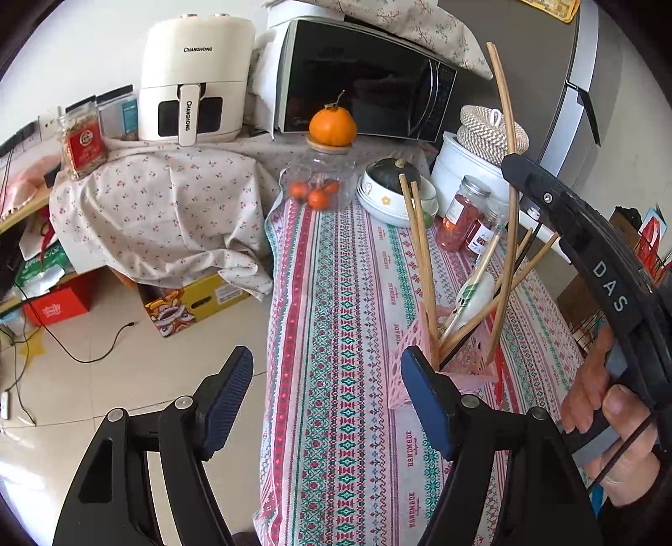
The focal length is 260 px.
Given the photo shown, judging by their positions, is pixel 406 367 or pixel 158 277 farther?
pixel 158 277

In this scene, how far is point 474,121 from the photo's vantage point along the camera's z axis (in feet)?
1.17

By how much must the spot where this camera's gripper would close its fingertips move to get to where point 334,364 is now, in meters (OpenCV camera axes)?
(0.008, 0.057, 0.152)

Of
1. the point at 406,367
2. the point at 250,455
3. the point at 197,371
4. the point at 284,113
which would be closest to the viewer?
the point at 406,367

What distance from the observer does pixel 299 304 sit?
0.33 m

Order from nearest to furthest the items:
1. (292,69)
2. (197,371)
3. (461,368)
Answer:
1. (461,368)
2. (292,69)
3. (197,371)

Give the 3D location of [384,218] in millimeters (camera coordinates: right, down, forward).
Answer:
(105, -123, 470)

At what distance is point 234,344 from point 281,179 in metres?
0.41

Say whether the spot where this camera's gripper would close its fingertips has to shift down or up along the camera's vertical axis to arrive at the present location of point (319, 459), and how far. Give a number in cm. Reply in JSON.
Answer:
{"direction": "down", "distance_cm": 13.5}

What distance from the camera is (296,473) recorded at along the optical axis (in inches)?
7.58

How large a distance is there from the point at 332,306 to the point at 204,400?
10.43 inches

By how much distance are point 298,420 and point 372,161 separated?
62.6 centimetres

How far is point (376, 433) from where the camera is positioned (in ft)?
0.76

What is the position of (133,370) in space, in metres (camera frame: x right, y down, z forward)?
(-0.497, 0.221, 0.490)

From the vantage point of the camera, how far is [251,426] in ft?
1.62

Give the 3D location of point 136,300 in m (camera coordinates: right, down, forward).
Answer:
(-0.572, 0.052, 0.613)

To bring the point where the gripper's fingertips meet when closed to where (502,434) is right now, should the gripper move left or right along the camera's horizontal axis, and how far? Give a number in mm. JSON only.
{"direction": "right", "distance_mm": 57}

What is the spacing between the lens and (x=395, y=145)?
61.6 cm

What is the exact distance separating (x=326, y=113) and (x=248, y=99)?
25.9 cm

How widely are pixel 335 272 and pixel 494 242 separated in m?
0.23

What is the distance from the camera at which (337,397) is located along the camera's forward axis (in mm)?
256

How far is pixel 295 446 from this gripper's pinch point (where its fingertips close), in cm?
15.1

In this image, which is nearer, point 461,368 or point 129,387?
point 461,368

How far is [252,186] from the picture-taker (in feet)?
1.58

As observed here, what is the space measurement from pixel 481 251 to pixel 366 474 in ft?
1.43

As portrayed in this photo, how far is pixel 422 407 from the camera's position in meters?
0.09

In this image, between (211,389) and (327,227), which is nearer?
(211,389)
